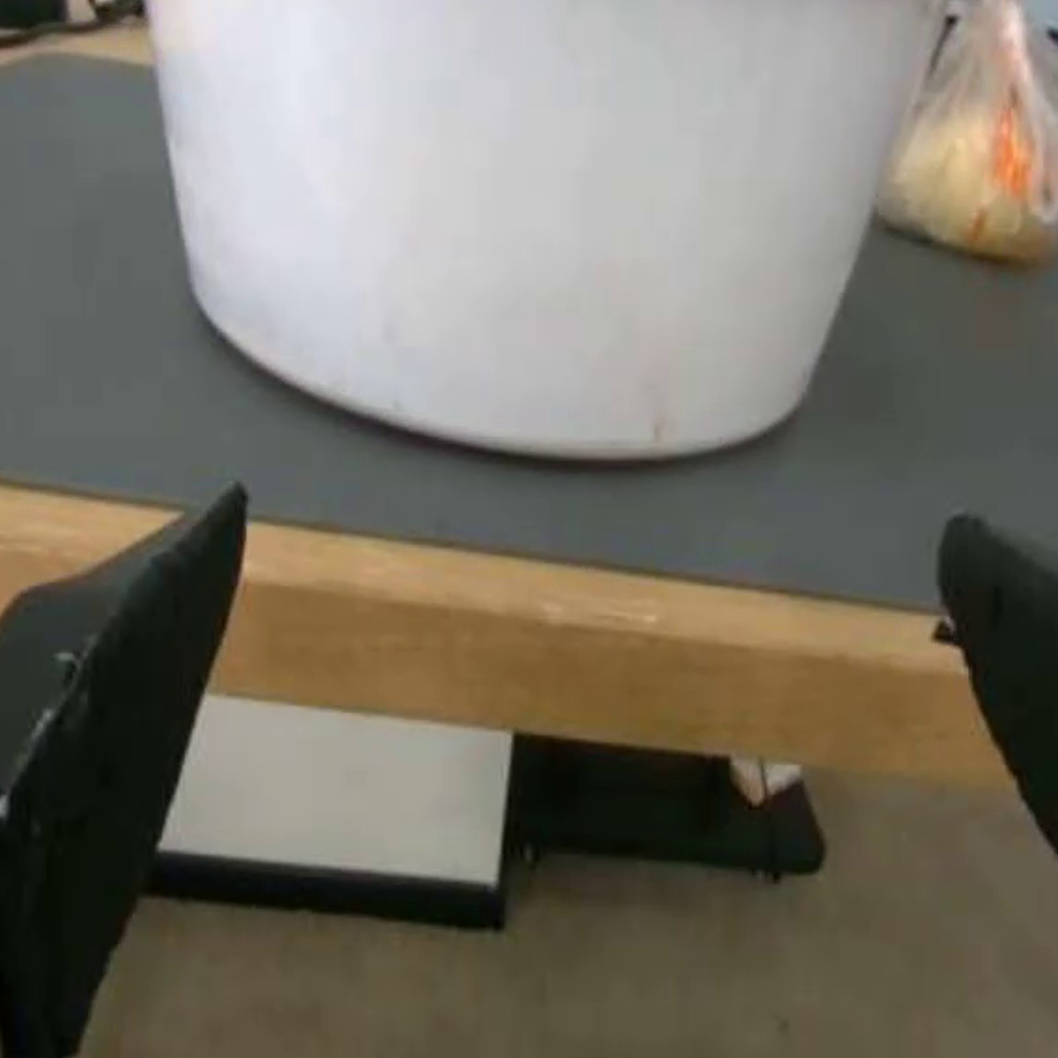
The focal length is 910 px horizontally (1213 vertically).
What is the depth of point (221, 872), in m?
1.10
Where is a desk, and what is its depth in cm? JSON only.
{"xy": [463, 637], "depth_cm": 17.7}
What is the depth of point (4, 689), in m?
0.09
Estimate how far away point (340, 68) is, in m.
0.17
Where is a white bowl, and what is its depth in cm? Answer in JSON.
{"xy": [523, 148], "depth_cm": 17.3}
